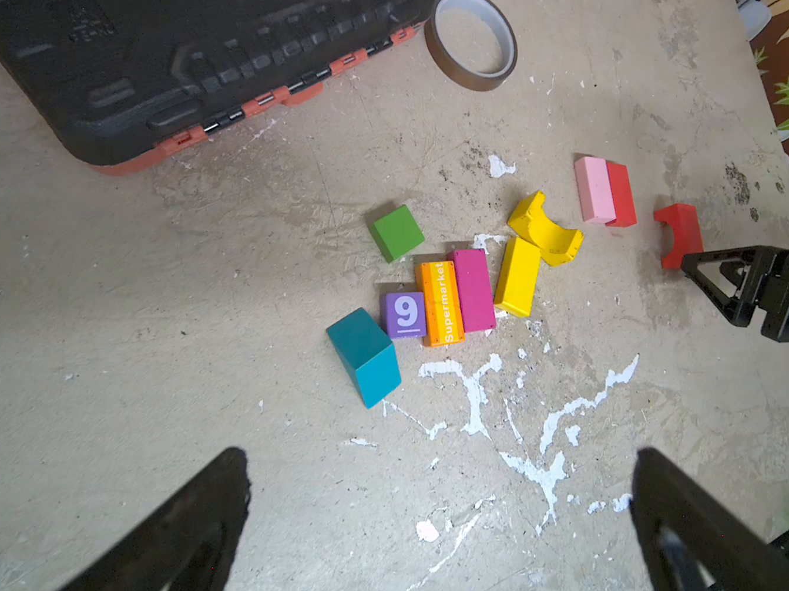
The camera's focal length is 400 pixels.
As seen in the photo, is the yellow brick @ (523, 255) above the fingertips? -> Yes.
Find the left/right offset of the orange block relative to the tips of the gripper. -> Left: 0.003 m.
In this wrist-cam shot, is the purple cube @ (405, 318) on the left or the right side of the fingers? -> Left.
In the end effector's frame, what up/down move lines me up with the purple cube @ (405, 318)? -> Down: 0.078 m.
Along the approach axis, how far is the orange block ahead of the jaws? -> 0.196 m.
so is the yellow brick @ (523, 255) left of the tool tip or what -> No.
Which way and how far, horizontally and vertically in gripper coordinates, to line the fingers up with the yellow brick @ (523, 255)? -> Right: 0.073 m and down: 0.068 m.
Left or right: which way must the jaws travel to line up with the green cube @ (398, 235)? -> Left.
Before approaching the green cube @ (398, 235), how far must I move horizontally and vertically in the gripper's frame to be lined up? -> Left: 0.029 m and down: 0.035 m.
